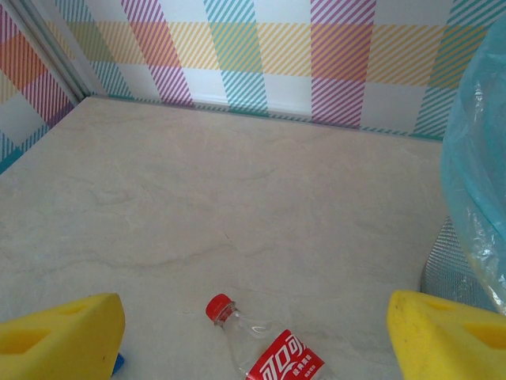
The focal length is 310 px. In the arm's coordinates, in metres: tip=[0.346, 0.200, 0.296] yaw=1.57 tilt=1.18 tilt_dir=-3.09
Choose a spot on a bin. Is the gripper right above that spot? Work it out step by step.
Bin: at (474, 183)
Going straight down, the gripper lands: below the picture
Offset right in the picture: about 0.107 m
Offset up in the picture: about 0.069 m
Picture right, in the arm's axes = (cos(yaw), sin(yaw)) = (cos(1.57), sin(1.57)) = (0.001, 1.000)
Picture up, in the arm's axes = (-sin(yaw), cos(yaw)) = (-1.000, 0.001)
Move = offset right * picture right + offset up * picture up = 0.107 * (0.001, 1.000) + 0.069 * (-1.000, 0.001) = (-0.069, 0.107) m
Goal = tip + move = (0.346, 0.200) + (-0.069, 0.107) = (0.277, 0.307) m
Length of the move = sqrt((-0.069)^2 + 0.107^2) = 0.127 m
Lined up (within 0.02 m)? 0.127 >= 0.02, so no
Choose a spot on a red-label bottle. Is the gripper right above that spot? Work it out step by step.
Red-label bottle: at (272, 360)
Going straight down, the gripper lands: below the picture
Offset right in the picture: about -0.014 m
Offset up in the picture: about 0.035 m
Picture right, in the arm's axes = (cos(yaw), sin(yaw)) = (cos(1.57), sin(1.57)) = (0.001, 1.000)
Picture up, in the arm's axes = (-sin(yaw), cos(yaw)) = (-1.000, 0.001)
Move = offset right * picture right + offset up * picture up = -0.014 * (0.001, 1.000) + 0.035 * (-1.000, 0.001) = (-0.035, -0.014) m
Goal = tip + move = (0.346, 0.200) + (-0.035, -0.014) = (0.311, 0.186) m
Length of the move = sqrt((-0.035)^2 + (-0.014)^2) = 0.038 m
Lined up (within 0.02 m)? 0.038 >= 0.02, so no
